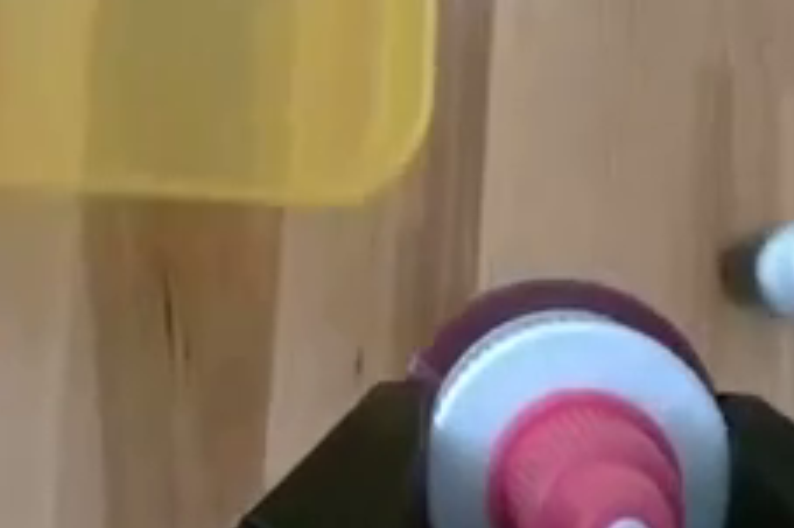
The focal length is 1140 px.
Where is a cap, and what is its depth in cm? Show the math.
Position in the image: (585, 480)
Opposite edges: (491, 494), (680, 494)
Apparent size = 680 - 491 = 189 px
Real size ≈ 1.5 cm
Distance from the camera = focal length · real size / apparent size = 1140 · 1.5 / 189 = 9.0 cm
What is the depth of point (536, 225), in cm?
25.7
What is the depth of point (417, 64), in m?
0.256
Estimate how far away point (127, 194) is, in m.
0.245
